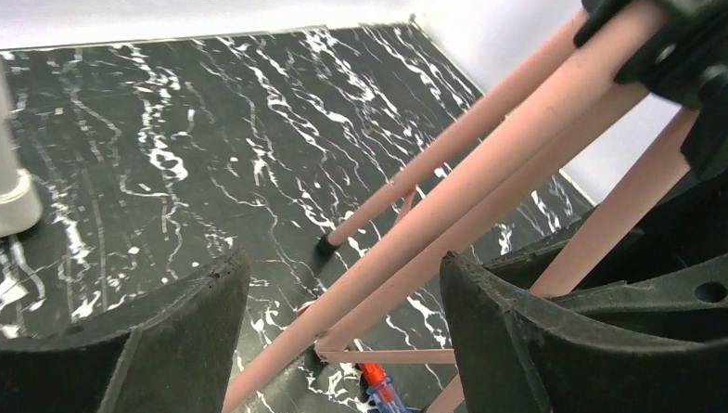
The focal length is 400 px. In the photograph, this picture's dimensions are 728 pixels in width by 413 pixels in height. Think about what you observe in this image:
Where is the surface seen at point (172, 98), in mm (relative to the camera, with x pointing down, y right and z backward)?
(-116, -207, -424)

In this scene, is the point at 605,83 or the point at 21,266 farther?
the point at 21,266

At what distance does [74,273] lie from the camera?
0.287 m

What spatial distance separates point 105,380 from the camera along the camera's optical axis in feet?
0.202

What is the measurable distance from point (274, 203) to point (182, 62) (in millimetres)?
218

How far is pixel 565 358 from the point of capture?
0.066 metres

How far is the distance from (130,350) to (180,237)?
0.293 metres

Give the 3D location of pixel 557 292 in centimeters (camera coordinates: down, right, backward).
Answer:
(3.8, 8.6, -18.0)

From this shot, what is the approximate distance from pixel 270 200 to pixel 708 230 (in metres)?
0.327

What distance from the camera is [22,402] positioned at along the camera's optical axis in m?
0.050

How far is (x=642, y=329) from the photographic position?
162mm

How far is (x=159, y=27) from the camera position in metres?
0.472

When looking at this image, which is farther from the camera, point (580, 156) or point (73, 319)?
point (580, 156)

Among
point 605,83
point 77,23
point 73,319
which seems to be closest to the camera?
point 605,83

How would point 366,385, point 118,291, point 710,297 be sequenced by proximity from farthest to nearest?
1. point 366,385
2. point 118,291
3. point 710,297

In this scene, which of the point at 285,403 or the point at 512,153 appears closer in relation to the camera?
the point at 512,153

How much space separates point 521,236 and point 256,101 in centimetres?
37.0

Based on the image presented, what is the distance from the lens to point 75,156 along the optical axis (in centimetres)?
34.2

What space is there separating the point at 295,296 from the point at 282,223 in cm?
7.6

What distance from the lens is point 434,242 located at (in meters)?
0.168

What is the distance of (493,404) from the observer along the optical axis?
9.7 cm

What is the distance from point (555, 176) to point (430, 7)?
1.360 feet

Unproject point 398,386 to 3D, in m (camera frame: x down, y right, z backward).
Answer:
(0.151, 0.029, -0.337)
